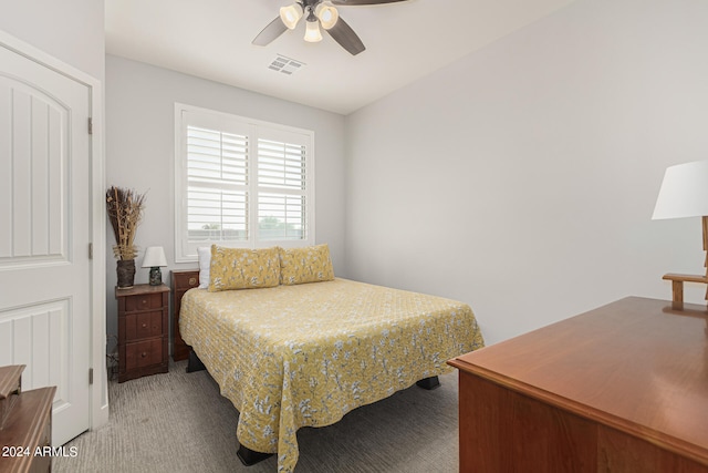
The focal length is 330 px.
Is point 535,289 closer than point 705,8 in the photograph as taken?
No

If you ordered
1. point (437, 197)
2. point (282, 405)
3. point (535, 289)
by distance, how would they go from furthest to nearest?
1. point (437, 197)
2. point (535, 289)
3. point (282, 405)

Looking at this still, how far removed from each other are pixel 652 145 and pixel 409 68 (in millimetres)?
2139

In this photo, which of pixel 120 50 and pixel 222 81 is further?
pixel 222 81

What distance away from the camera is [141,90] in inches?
124

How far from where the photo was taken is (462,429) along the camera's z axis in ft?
2.91

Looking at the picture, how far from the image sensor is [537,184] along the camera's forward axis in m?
2.62

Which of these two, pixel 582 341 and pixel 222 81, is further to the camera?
pixel 222 81

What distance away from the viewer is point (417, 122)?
3.61 meters

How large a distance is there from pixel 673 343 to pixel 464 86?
9.01 ft

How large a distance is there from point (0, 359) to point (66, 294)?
40 cm

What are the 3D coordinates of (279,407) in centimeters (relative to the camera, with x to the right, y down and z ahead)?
(-35, 79, 152)

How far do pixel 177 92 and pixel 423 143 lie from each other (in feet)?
8.56

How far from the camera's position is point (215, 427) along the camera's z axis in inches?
80.0

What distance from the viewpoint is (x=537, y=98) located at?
2.61 meters

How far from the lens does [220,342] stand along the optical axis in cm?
209

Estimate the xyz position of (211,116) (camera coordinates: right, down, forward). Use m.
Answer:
(-1.54, -1.29, 3.54)

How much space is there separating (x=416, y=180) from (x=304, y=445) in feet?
8.88

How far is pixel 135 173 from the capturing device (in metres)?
3.12

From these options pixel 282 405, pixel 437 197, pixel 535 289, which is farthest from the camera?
pixel 437 197

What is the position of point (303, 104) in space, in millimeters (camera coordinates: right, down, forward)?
(-653, -1707, 4238)

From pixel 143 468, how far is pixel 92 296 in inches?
40.3

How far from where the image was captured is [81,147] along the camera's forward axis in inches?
76.5
